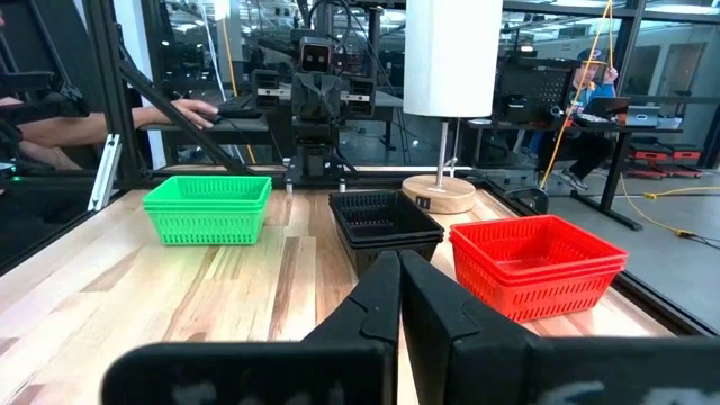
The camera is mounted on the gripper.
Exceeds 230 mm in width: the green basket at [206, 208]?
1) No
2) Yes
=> 1
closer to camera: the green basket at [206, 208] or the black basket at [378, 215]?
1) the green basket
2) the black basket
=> 1
